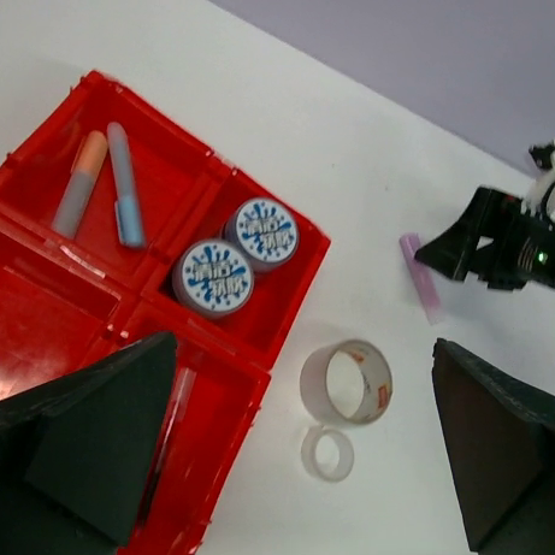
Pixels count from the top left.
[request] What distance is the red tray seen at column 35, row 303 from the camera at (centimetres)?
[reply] 37.1 cm
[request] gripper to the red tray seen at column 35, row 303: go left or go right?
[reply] left
